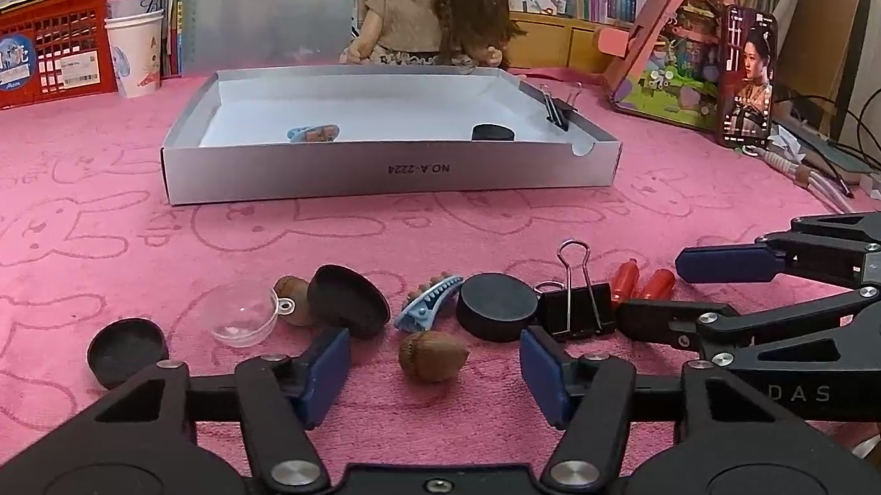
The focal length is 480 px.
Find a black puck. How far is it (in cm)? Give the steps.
Location: (498, 306)
Edges: (457, 299), (534, 315)
Size in pixels = √((534 − 457)² + (315 − 299)²) = 79 px
True size ≈ 3.2 cm
Distance from the camera = focal length × true size / size in pixels = 480 × 3.2 / 79 = 19.4 cm
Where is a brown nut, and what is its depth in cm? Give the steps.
Location: (433, 357)
Edges: (398, 353), (465, 362)
Size in pixels = √((465 − 398)² + (362 − 353)²) = 68 px
True size ≈ 2.4 cm
Distance from the camera = focal length × true size / size in pixels = 480 × 2.4 / 68 = 16.9 cm
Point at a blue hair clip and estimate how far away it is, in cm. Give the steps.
Location: (428, 303)
Edges: (406, 332), (451, 275)
Size in pixels = √((451 − 406)² + (332 − 275)²) = 73 px
True size ≈ 3.0 cm
Distance from the camera = focal length × true size / size in pixels = 480 × 3.0 / 73 = 19.7 cm
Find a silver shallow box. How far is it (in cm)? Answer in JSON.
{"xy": [390, 169], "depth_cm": 27.9}
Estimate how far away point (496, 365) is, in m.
0.175
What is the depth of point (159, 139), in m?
0.346
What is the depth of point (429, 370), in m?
0.159
